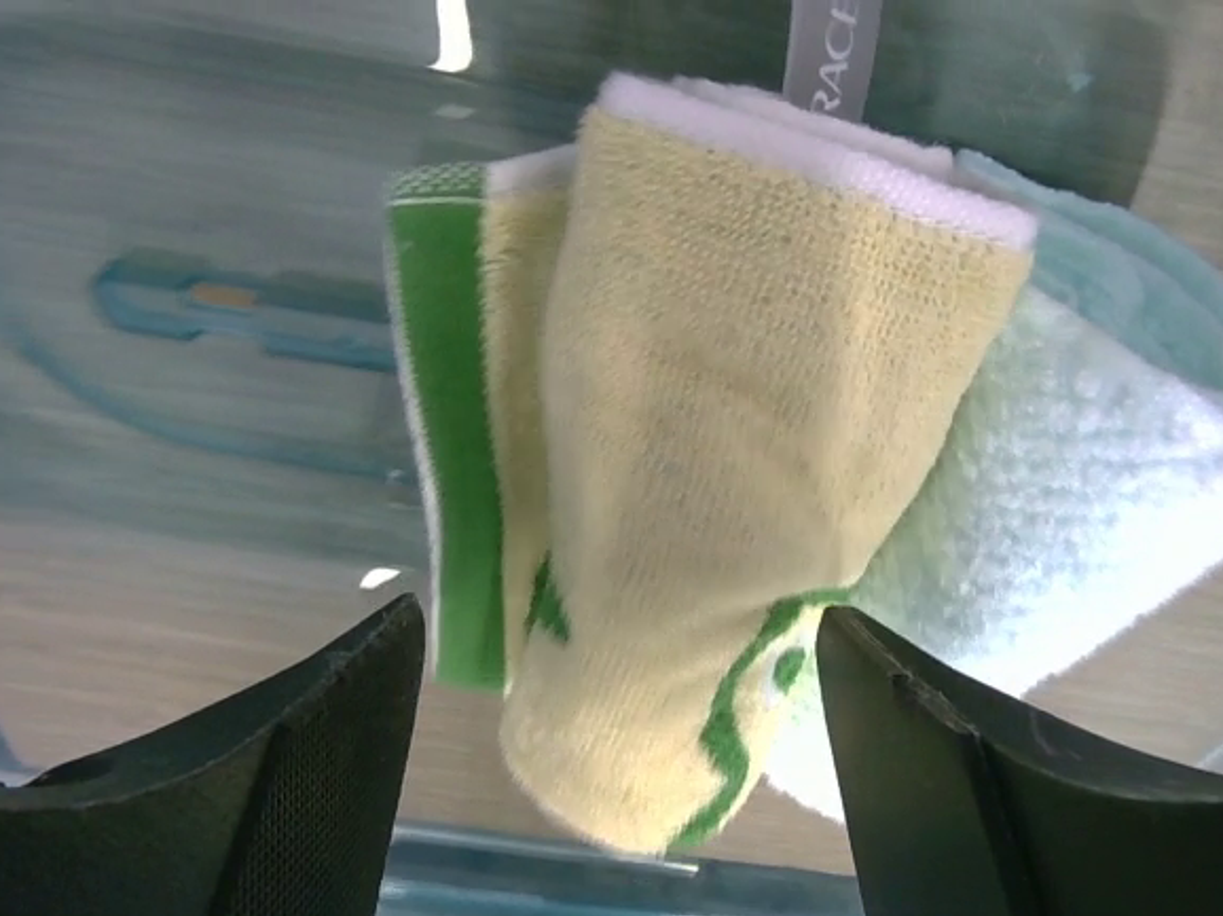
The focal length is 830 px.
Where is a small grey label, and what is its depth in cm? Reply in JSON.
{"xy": [826, 47], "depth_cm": 14.3}
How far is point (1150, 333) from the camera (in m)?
0.118
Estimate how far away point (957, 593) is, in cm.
14.0
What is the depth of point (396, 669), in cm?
12.7
